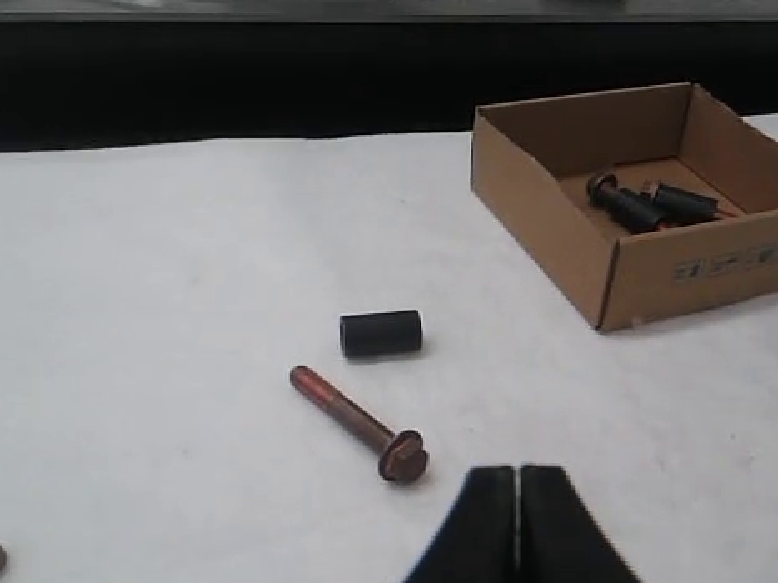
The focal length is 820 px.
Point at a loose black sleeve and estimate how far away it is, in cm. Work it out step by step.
Location: (384, 333)
Endpoints: (341, 338), (422, 331)
Apparent size = √((422 − 341)² + (338 − 331)²) = 81 px
True size ≈ 3.4 cm
Distance from the camera = focal length × true size ÷ apparent size = 820 × 3.4 ÷ 81 = 34.4 cm
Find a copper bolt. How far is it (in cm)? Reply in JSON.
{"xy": [360, 422], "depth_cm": 30.3}
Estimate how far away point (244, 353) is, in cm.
34.2
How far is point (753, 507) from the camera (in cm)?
30.4
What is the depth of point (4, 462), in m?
0.285
